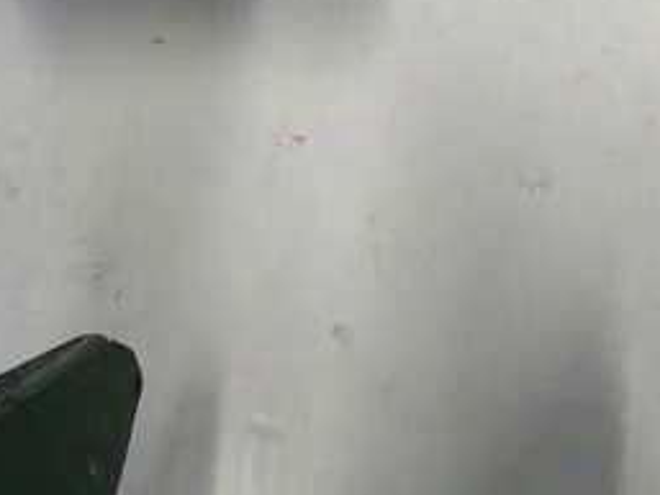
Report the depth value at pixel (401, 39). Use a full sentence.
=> Along the camera's viewing axis, pixel (401, 39) is 21.8 cm out.
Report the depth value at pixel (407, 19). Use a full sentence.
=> Along the camera's viewing axis, pixel (407, 19) is 22.0 cm out.
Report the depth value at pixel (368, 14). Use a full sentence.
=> Along the camera's viewing axis, pixel (368, 14) is 22.0 cm out.
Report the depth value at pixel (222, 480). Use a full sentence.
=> Along the camera's viewing axis, pixel (222, 480) is 19.7 cm out.
